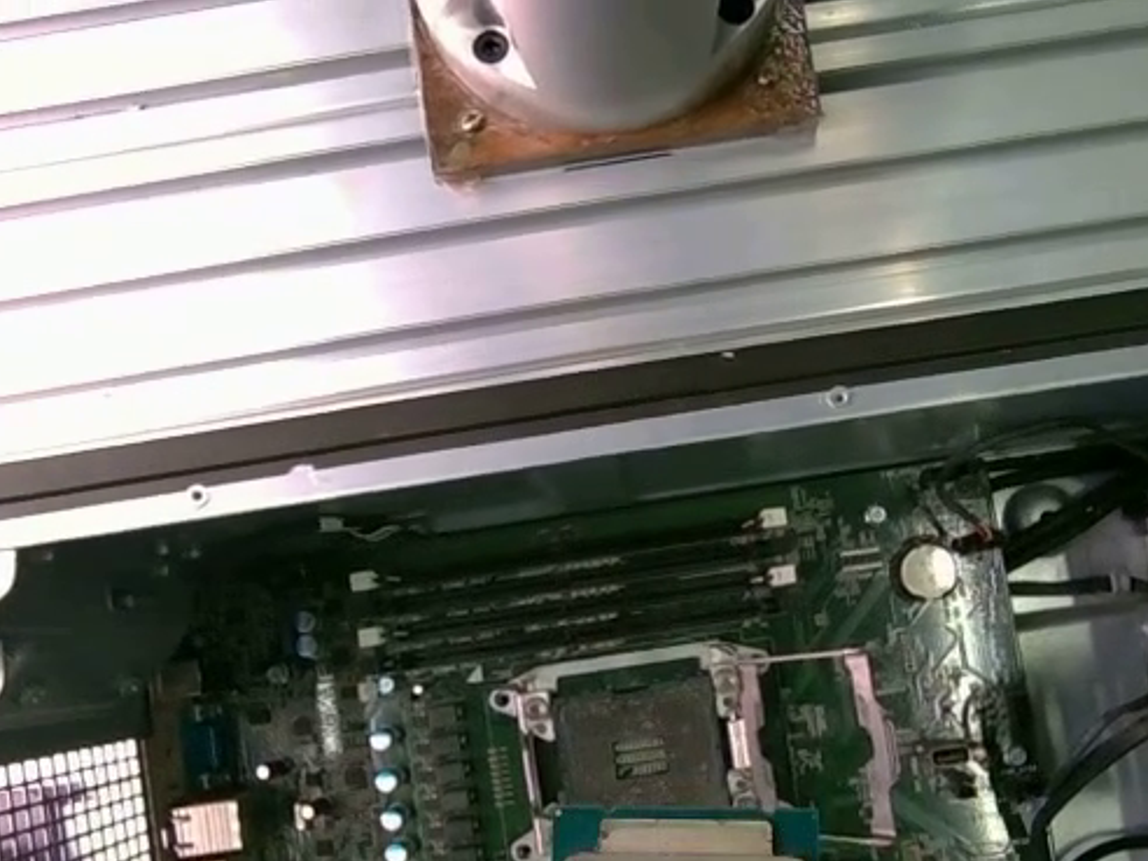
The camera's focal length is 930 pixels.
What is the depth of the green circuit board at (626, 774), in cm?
33.9
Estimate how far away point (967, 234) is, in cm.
36.9
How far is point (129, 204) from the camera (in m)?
0.375
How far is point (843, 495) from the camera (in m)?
0.343
